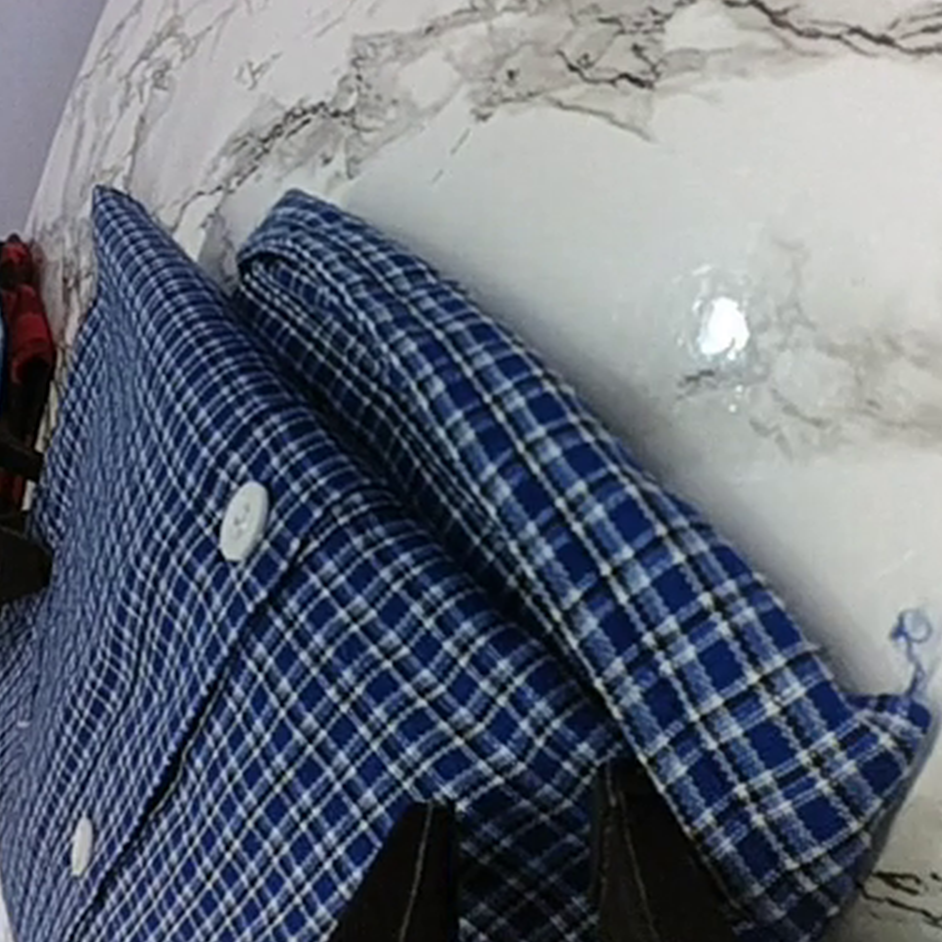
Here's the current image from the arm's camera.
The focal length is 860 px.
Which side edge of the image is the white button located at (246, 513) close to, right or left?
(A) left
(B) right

(A) left

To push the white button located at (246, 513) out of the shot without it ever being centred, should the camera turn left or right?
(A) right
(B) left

(A) right

